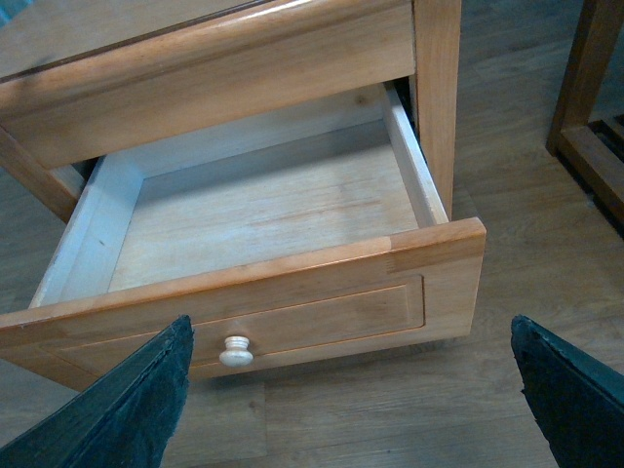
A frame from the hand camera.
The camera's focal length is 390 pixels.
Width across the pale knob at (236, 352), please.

2.0 cm

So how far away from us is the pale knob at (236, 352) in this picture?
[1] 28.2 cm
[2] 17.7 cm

1

